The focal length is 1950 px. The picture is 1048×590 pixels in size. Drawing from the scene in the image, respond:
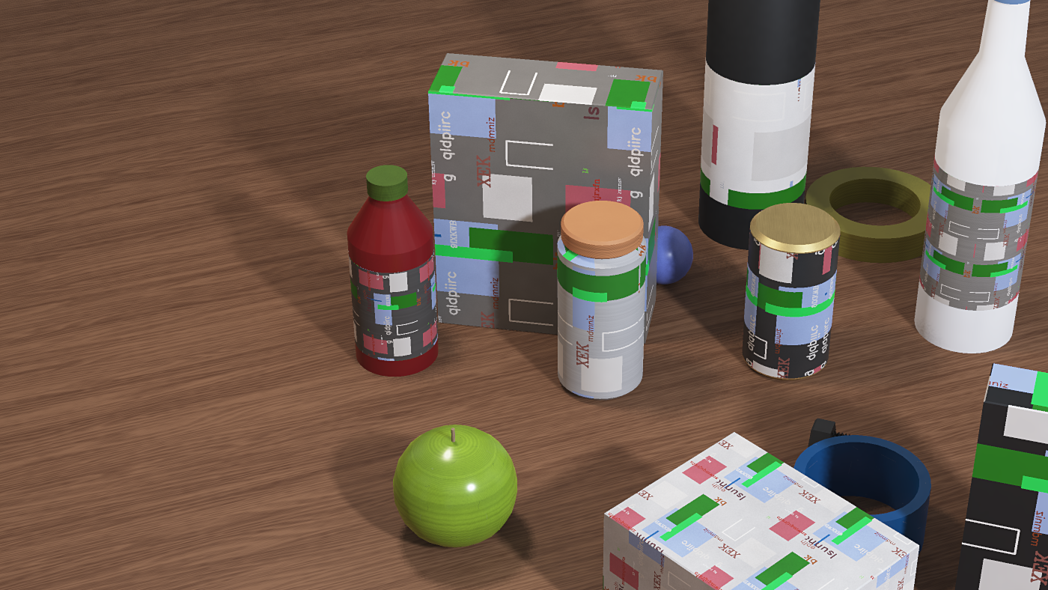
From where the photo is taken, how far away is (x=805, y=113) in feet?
5.152

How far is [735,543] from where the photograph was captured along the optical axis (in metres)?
1.176

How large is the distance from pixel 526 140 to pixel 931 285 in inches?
13.08

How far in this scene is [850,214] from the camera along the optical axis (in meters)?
1.668

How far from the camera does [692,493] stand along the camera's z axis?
1215mm

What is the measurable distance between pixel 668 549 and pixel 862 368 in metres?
0.370

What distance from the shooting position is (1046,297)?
1.561 meters

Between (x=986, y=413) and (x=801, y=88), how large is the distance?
18.00 inches

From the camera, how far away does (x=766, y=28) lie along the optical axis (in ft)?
4.947

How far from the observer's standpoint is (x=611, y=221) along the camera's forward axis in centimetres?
139.6

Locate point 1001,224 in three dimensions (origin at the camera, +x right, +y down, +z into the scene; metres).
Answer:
(0.352, -0.052, 1.434)

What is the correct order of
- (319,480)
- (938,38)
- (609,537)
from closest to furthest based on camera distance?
(609,537)
(319,480)
(938,38)

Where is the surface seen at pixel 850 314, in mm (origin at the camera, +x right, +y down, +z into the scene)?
(259, 15, 1545)

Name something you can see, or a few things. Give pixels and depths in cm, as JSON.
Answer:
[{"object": "box", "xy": [531, 175], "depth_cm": 144.8}, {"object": "can", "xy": [790, 290], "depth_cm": 142.3}]

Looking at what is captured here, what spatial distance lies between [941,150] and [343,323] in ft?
1.576

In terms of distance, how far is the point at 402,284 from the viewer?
56.57 inches

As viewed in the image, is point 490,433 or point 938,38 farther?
point 938,38

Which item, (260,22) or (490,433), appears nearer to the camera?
(490,433)
